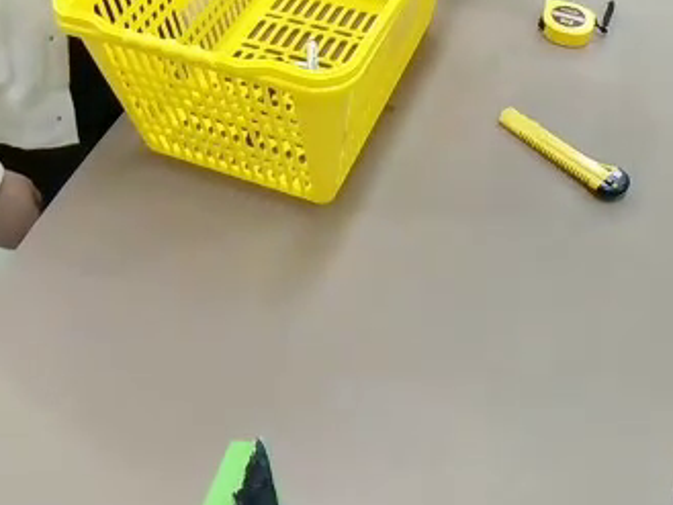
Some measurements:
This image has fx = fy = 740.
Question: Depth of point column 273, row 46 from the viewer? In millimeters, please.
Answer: 758 mm

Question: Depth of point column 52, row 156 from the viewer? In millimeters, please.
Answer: 800 mm

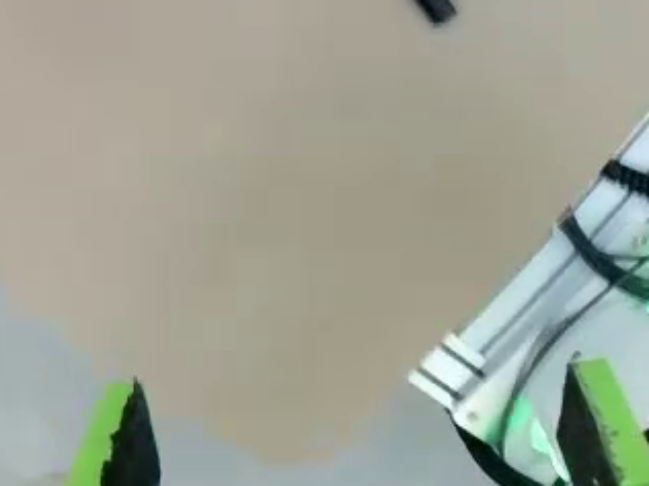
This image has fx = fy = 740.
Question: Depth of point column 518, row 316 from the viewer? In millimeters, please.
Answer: 618 mm

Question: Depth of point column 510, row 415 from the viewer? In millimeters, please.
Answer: 628 mm

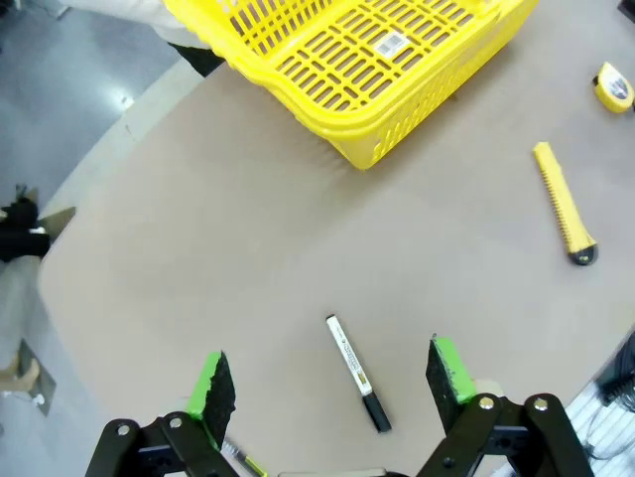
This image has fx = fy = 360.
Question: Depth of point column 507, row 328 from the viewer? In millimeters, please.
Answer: 328 mm

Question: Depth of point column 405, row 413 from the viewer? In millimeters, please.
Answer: 337 mm

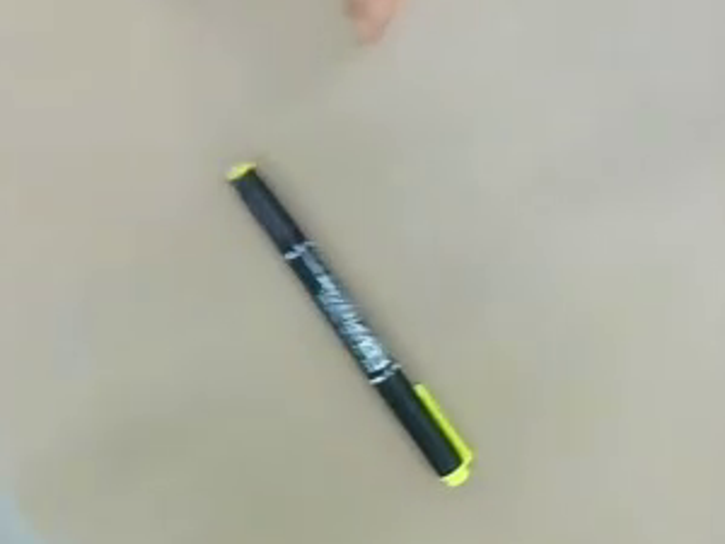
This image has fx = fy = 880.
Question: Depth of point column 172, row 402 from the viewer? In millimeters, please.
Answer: 310 mm

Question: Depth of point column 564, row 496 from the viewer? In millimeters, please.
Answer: 311 mm

